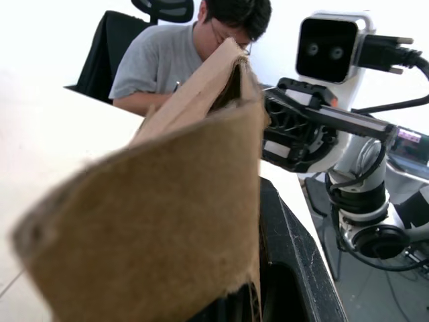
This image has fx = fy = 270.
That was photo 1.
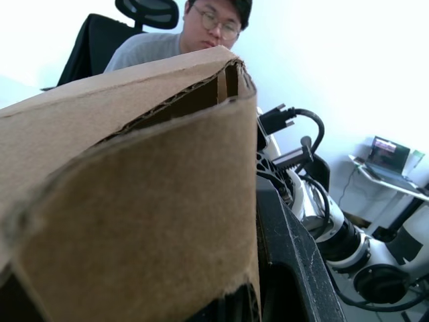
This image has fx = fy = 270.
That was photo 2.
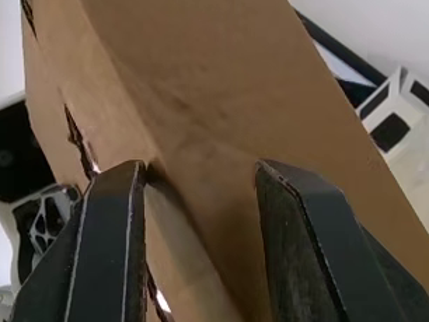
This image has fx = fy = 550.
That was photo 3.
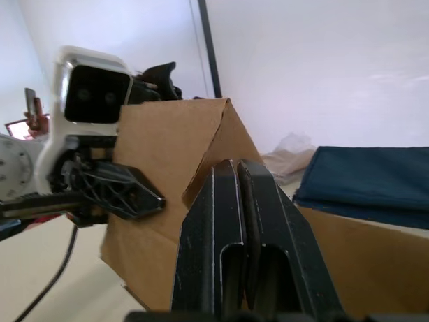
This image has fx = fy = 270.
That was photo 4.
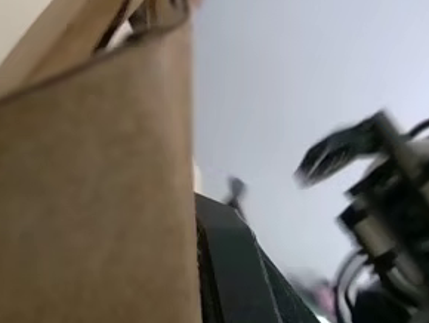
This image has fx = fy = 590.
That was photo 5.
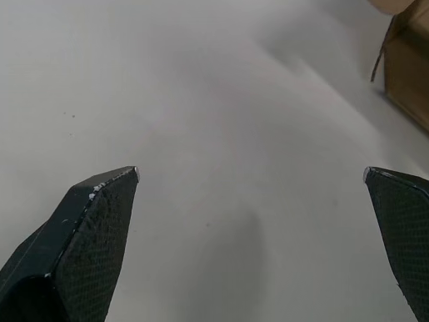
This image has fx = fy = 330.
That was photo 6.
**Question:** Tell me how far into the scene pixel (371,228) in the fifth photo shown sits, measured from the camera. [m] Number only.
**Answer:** 0.317

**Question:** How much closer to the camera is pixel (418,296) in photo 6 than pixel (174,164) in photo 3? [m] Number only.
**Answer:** 0.030

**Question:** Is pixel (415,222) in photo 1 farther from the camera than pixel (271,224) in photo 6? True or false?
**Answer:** True

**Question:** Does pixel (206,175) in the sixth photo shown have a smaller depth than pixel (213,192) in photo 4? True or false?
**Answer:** False

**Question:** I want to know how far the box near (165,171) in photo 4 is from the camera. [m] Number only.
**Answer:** 0.122

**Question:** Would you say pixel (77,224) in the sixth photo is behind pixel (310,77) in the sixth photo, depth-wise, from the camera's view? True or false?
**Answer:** False

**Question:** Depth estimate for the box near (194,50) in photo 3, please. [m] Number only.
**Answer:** 0.118

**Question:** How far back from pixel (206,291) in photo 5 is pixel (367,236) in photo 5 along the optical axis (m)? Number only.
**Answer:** 0.253

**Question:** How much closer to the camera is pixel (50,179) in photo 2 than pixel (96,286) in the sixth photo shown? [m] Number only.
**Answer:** 0.021

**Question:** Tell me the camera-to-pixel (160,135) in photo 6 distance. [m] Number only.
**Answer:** 0.146

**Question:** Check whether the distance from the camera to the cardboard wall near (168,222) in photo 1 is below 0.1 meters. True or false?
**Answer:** True

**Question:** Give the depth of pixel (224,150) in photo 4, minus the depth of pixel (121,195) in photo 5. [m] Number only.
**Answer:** 0.050

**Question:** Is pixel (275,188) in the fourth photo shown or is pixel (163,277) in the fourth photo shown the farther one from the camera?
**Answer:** pixel (163,277) in the fourth photo shown

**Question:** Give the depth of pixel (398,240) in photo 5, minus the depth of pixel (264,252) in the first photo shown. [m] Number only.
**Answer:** 0.249

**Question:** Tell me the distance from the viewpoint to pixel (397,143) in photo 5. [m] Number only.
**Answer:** 0.311

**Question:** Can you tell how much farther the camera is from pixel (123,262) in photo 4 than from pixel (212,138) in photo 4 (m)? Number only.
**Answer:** 0.052

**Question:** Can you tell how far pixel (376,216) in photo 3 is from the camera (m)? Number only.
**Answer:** 0.128

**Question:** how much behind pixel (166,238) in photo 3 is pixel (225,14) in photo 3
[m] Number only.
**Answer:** 0.031

